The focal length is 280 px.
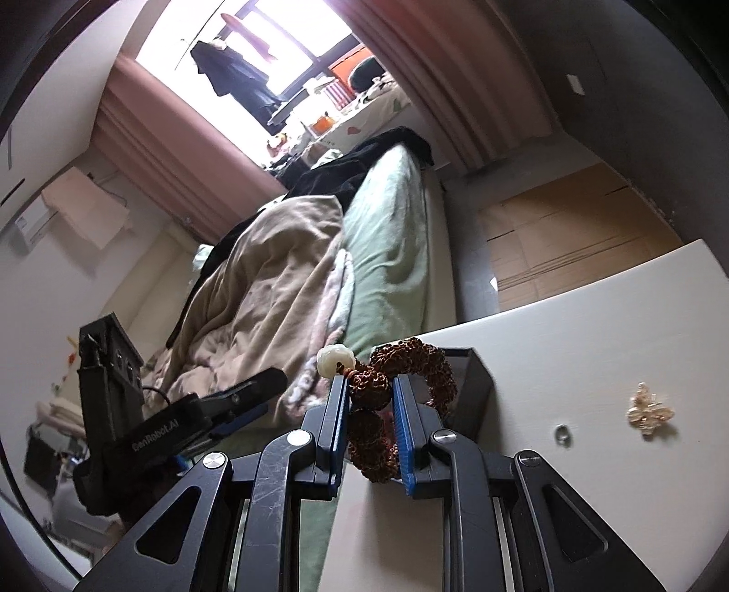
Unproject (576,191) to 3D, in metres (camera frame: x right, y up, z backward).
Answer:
(0.827, 0.486, -0.809)

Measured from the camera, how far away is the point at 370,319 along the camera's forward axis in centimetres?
44.0

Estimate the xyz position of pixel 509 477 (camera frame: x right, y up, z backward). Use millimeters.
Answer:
(41, -47, -64)

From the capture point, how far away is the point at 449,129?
1.149 meters

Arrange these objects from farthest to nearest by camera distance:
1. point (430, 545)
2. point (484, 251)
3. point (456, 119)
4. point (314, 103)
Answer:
point (314, 103) → point (456, 119) → point (484, 251) → point (430, 545)

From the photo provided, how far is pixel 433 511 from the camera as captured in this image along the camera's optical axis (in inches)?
7.56

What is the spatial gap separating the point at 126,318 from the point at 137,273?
377 mm

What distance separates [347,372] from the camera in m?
0.125

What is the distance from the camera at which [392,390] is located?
0.387ft

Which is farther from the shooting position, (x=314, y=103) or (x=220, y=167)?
(x=314, y=103)

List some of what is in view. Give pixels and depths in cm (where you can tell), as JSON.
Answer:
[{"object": "white bead", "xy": [335, 360], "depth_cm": 14.1}, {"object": "pale butterfly ornament", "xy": [649, 410]}, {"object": "brown seed-bead bracelet", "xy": [413, 360]}, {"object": "small ring", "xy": [563, 433]}]

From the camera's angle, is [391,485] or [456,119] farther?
[456,119]

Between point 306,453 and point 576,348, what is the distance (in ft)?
0.765

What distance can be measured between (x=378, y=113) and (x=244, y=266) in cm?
121.2

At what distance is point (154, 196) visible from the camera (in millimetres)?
1639

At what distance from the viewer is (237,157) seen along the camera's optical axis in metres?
1.469

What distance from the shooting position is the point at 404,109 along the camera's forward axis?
47.31 inches

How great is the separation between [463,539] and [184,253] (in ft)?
8.727
